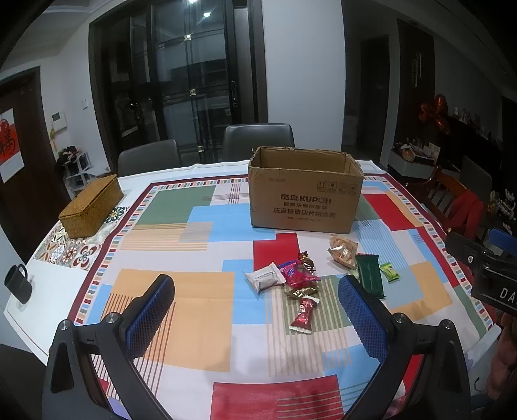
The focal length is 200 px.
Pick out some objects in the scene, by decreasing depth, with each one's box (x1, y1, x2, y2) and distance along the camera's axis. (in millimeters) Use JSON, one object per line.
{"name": "black chair", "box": [222, 123, 295, 161], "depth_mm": 1007}
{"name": "black chair", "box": [118, 139, 182, 176], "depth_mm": 866}
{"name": "brown cardboard box", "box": [248, 147, 364, 234], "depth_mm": 387}
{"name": "brown snack packet", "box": [298, 251, 315, 274], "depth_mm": 376}
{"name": "brown snack packet", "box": [328, 235, 358, 269], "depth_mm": 350}
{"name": "small bright green packet", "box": [380, 262, 400, 283], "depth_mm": 332}
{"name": "white snack packet", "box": [244, 263, 286, 294], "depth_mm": 329}
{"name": "dark green snack packet", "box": [356, 254, 385, 299], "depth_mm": 323}
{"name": "red snack packet", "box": [278, 260, 321, 289], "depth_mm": 319}
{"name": "red snack packet", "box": [289, 296, 320, 334], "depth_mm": 268}

